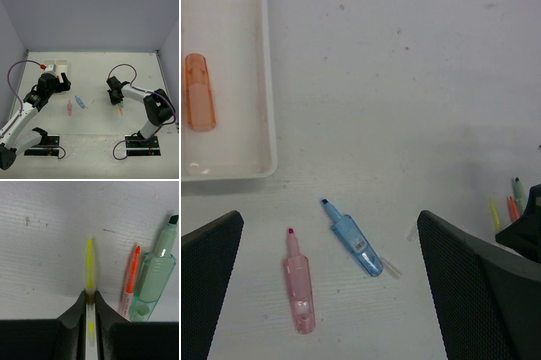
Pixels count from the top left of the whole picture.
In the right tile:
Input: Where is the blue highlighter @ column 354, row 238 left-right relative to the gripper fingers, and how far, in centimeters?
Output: Measured sideways from the fingers, the position of the blue highlighter @ column 354, row 238 is 2.2cm to the right.
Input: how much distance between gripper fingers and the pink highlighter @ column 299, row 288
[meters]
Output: The Euclidean distance from the gripper fingertips to the pink highlighter @ column 299, row 288 is 0.198m.
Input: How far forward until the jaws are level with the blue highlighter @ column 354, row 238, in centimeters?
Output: In the gripper's forward direction, the gap from the tips to the blue highlighter @ column 354, row 238 measures 10.0cm.
